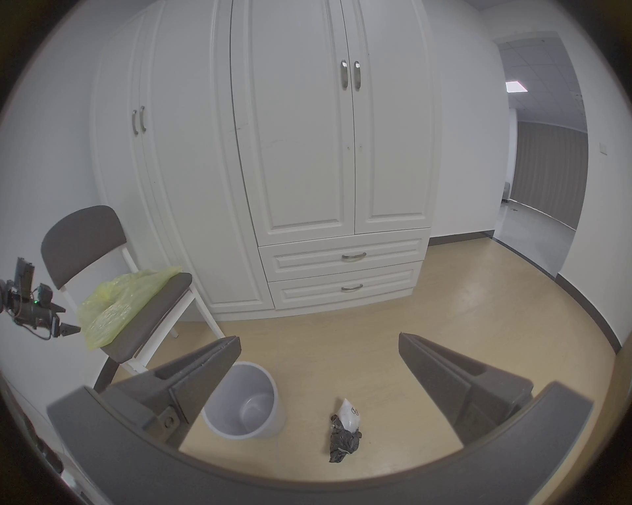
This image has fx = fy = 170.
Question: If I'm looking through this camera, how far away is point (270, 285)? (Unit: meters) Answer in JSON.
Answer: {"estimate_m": 0.772}

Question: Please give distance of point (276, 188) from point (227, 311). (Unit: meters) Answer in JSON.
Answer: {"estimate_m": 0.685}

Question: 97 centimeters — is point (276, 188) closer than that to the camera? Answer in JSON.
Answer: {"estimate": true}

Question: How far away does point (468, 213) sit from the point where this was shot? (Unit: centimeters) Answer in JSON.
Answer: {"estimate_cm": 133.9}

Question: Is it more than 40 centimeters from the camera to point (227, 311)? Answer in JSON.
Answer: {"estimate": true}

